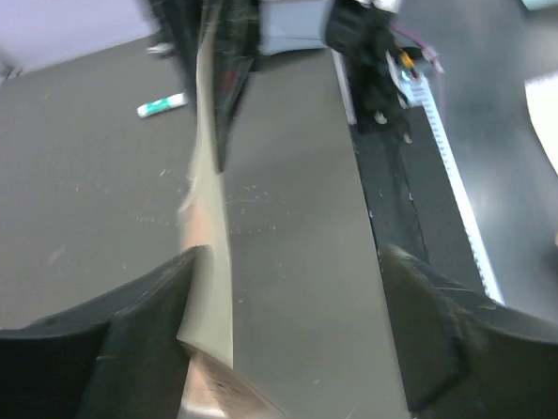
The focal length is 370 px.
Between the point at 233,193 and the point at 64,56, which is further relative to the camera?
the point at 64,56

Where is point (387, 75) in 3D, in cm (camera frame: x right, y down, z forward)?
(16.4, -20.2, 54.5)

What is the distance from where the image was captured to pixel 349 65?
0.53 meters

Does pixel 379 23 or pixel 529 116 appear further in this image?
pixel 529 116

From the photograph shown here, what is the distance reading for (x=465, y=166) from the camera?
487 mm

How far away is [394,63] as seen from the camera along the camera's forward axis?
0.57 meters

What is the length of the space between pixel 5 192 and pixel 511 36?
2.954 ft

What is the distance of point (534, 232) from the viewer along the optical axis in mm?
437

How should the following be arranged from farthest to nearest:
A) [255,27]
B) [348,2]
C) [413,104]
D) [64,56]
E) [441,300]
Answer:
[64,56]
[413,104]
[348,2]
[255,27]
[441,300]

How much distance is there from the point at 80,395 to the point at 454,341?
7.5cm

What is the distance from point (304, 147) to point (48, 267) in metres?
0.46

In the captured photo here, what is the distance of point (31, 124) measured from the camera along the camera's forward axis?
0.73m

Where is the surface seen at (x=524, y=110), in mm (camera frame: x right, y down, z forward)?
(342, -138, 494)

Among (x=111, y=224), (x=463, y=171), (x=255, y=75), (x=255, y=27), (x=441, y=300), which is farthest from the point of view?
(x=255, y=75)

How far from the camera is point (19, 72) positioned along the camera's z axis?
81.5 cm

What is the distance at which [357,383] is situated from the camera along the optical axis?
43.2 cm

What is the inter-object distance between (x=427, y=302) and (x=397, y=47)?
22.93 inches

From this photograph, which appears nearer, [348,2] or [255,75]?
[348,2]

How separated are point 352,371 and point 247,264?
19.5 cm

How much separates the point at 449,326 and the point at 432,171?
1.495 feet

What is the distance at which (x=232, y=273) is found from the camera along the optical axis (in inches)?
20.45

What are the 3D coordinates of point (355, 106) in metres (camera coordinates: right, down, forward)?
(0.118, -0.158, 0.560)

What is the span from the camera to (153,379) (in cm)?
9.5
